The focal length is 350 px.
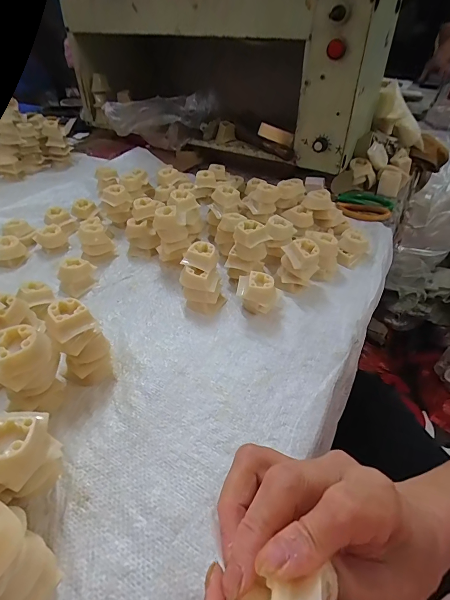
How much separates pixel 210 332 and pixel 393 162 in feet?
1.92

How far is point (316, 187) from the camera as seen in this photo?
0.70 m

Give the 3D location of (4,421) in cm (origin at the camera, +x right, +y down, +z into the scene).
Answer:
(-14.5, 8.0, 23.1)

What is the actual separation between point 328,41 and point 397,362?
1001mm

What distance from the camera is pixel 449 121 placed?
4.183 ft

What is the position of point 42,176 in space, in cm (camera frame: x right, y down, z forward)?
(-40.5, -27.3, 77.7)

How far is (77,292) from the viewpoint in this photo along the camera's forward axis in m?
0.46

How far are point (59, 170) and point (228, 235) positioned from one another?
1.758 ft

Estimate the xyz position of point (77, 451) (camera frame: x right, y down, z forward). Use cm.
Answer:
(-12.4, 12.8, 29.8)

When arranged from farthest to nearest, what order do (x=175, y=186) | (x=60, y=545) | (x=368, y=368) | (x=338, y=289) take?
(x=368, y=368) > (x=175, y=186) > (x=338, y=289) > (x=60, y=545)

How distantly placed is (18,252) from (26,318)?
196 mm

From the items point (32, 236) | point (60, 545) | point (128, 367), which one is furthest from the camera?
point (32, 236)

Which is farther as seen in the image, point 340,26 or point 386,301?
point 386,301

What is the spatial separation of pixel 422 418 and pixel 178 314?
1049 millimetres

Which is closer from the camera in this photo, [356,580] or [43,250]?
[356,580]

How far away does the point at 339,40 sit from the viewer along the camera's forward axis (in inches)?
21.65

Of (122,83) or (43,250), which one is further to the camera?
(122,83)

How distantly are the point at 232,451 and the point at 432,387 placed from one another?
1100 millimetres

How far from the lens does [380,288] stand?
49.4 cm

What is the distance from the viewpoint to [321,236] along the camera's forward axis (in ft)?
1.57

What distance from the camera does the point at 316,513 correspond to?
5.68 inches

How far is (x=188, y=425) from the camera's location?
321mm

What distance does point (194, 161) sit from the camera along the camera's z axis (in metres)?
0.86
